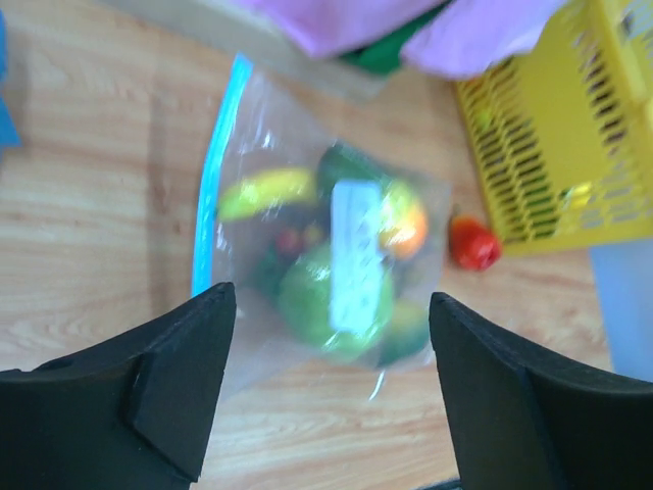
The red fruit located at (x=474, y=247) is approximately 63 mm in width.
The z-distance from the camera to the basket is 497 mm.
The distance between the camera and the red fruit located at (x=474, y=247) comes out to 506 mm.
